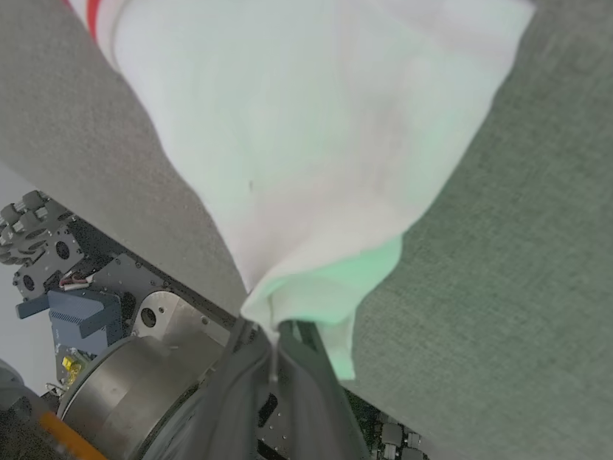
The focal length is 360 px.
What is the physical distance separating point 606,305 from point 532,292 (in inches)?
0.68

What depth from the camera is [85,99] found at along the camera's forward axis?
14.1 centimetres

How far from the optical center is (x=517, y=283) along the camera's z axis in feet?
0.352

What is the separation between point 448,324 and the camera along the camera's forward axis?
0.391 feet

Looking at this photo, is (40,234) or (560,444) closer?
(560,444)

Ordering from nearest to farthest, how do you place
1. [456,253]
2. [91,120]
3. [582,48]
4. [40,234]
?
[582,48] < [456,253] < [91,120] < [40,234]

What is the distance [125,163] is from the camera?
151 millimetres

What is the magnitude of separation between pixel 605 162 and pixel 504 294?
0.041 metres

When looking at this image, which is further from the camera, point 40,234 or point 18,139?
point 40,234

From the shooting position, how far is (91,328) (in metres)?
0.485

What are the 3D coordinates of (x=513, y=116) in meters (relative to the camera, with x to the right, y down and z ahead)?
(0.050, -0.028, 0.093)

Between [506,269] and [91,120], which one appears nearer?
[506,269]

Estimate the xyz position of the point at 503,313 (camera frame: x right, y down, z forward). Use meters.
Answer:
(0.057, 0.024, 0.112)

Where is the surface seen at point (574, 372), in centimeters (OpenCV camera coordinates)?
(7.7, 4.1, 11.1)

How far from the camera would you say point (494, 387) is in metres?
0.121

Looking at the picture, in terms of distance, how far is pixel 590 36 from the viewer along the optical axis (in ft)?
0.269

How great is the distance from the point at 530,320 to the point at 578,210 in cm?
3.4

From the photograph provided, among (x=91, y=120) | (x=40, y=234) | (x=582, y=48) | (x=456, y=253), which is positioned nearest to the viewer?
(x=582, y=48)

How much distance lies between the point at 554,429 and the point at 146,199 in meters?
0.174

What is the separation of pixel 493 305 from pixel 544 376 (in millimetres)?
27

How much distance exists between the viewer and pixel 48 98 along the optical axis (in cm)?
15.1

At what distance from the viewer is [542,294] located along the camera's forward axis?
0.106 meters
